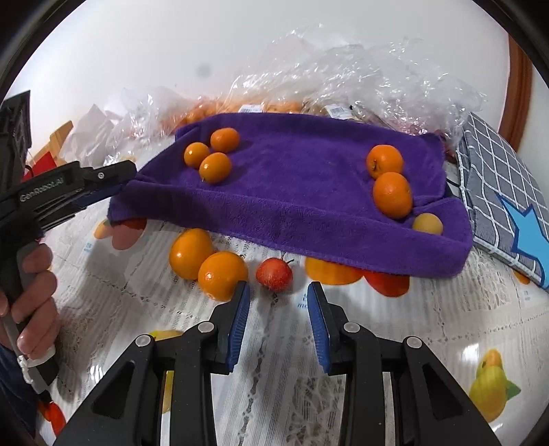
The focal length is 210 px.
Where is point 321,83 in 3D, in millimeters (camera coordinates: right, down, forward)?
(79, -276, 313)

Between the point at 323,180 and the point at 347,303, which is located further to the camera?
the point at 323,180

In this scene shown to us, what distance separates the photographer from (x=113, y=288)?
0.14 m

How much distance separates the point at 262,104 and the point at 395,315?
0.37 metres

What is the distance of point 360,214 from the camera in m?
0.18

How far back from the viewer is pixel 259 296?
5.39 inches

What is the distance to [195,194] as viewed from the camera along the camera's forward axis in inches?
6.15

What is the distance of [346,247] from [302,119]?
0.22 meters

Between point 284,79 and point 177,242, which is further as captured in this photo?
point 284,79

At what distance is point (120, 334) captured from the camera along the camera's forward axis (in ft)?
0.37

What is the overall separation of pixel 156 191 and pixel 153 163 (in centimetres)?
6.9

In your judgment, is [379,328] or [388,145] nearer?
[379,328]

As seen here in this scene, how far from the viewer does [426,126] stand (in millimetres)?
240

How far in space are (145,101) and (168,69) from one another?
22.3 cm

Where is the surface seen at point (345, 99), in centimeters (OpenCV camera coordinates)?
(11.2, -22.4, 28.9)

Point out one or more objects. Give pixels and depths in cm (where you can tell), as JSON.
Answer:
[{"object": "purple towel", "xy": [292, 178], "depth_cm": 21.6}, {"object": "small yellow fruit", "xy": [427, 224], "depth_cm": 13.9}, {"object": "grey checked pouch", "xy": [508, 192]}, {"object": "small red fruit", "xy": [275, 274], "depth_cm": 12.7}]

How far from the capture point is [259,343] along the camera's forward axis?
0.12 metres

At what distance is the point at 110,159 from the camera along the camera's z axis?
27.2 cm
